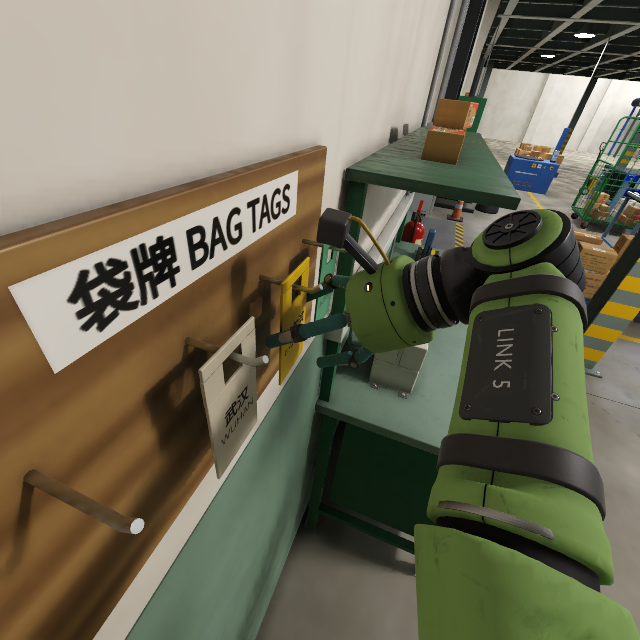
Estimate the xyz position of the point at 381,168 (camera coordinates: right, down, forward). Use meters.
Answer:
(0.117, -0.288, 0.612)

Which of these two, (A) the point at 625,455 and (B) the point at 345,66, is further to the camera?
(A) the point at 625,455

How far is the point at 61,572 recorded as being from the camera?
0.20 metres

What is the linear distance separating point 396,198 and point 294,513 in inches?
56.28

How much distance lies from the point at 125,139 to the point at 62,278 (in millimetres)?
86

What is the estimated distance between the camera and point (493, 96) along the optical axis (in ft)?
64.56

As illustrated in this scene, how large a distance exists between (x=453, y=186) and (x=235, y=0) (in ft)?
1.39

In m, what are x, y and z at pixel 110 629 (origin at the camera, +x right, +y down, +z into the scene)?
(-0.191, 0.282, 0.294)

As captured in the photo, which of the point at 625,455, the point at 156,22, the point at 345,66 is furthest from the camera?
the point at 625,455

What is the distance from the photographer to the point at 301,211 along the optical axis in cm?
41.1

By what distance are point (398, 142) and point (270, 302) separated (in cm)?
84.5

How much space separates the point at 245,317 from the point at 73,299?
19.0 cm

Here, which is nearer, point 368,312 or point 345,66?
point 368,312

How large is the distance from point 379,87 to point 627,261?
8.414 ft

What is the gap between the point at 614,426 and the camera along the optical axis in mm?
2116

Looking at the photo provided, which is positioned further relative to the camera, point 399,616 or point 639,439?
point 639,439

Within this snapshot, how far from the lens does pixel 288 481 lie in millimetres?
914

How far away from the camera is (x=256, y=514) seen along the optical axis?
2.211ft

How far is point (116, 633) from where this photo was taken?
30.5 cm

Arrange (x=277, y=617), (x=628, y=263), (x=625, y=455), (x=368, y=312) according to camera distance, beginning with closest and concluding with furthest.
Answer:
(x=368, y=312) < (x=277, y=617) < (x=625, y=455) < (x=628, y=263)

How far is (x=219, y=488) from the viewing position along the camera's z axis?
448 mm

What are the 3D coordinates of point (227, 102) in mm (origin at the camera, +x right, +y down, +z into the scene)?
(-71, -167, 248)

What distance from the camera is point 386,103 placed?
0.77 metres
